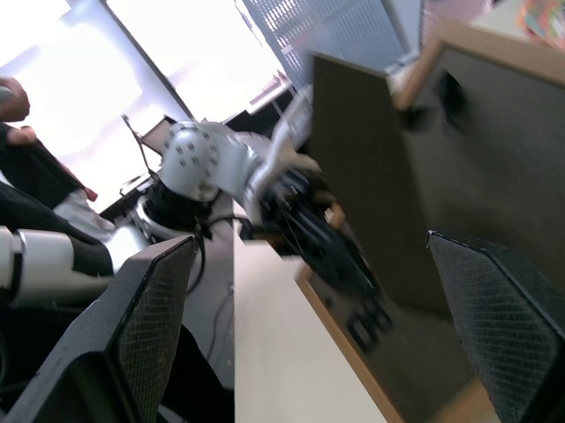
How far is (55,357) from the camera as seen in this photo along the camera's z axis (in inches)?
2.25

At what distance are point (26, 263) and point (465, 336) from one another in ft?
1.113

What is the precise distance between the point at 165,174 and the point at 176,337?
25.7cm

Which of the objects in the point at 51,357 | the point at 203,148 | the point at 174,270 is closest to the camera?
the point at 51,357

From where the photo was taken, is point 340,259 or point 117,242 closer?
point 340,259

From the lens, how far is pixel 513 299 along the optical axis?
0.214 feet

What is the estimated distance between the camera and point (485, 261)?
2.96 inches

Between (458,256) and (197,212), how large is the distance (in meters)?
0.282

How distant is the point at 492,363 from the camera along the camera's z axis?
0.073 metres

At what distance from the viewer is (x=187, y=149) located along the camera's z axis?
30.5 centimetres

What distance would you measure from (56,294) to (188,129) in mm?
197

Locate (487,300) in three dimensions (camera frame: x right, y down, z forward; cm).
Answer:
(4.4, 1.9, 7.3)

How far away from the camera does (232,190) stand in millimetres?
302

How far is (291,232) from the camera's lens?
22.7cm

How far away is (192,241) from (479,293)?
0.075 metres

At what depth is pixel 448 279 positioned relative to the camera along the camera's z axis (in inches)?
3.60

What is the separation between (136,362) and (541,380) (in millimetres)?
72

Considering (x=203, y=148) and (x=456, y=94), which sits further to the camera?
(x=203, y=148)

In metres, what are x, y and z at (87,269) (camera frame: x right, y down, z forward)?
(-0.190, 0.058, 0.345)

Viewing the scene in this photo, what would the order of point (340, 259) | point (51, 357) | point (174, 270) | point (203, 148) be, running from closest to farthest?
point (51, 357) → point (174, 270) → point (340, 259) → point (203, 148)

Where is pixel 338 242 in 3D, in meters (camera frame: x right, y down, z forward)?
(0.034, 0.017, 0.193)

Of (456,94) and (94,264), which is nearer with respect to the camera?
(456,94)

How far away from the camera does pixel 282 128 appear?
0.242m
